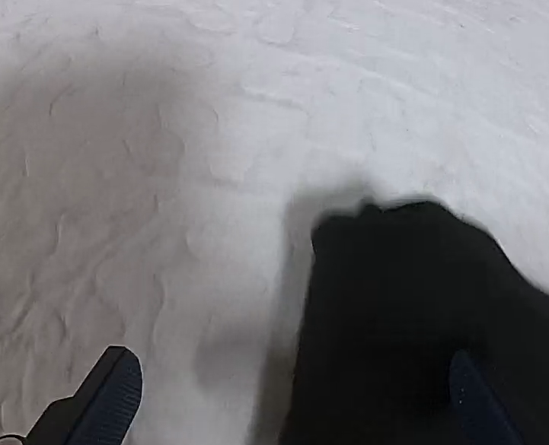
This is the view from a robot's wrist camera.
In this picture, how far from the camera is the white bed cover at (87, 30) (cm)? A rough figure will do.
17 centimeters.
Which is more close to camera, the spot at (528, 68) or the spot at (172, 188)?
The spot at (172, 188).
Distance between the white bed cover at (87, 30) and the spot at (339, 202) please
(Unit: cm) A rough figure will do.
12 centimeters.
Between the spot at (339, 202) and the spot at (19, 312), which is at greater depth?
The spot at (339, 202).
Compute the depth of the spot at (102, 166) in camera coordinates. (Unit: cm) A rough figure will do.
15 centimeters.
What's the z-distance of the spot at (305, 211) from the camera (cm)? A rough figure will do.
16 centimeters.
